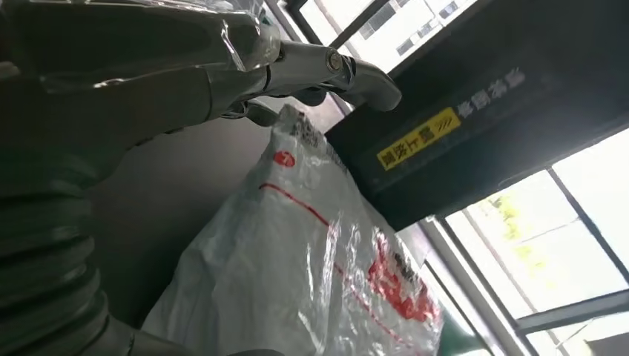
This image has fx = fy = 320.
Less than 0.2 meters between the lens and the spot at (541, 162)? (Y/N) N
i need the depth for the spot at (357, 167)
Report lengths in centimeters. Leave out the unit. 40.5
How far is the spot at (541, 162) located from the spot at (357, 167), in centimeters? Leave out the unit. 19.9
